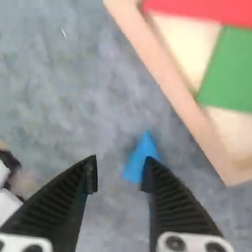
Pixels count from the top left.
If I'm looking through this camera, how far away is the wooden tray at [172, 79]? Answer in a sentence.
The distance between the lens and the wooden tray at [172, 79] is 4.2 in.
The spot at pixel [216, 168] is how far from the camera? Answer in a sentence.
The spot at pixel [216, 168] is at a depth of 5.2 in.
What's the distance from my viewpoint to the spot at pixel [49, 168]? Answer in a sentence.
The spot at pixel [49, 168] appears at a camera distance of 6.2 in.
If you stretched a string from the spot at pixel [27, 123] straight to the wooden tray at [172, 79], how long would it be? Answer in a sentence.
Between the spot at pixel [27, 123] and the wooden tray at [172, 79], the distance is 3.4 in.
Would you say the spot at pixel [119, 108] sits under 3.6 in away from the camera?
nope
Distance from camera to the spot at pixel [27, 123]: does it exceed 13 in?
nope
